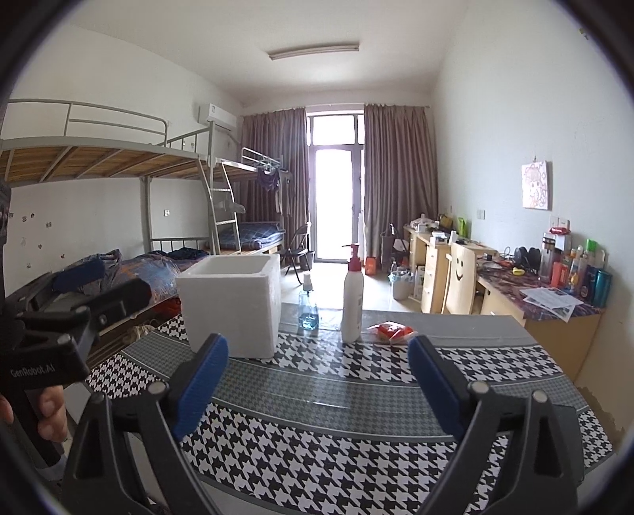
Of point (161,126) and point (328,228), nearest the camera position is point (161,126).
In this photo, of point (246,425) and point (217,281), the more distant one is point (217,281).
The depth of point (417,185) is 347 cm.
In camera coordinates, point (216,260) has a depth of 53 cm.
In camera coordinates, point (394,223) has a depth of 368 cm.
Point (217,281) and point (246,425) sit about 23 cm from each other.
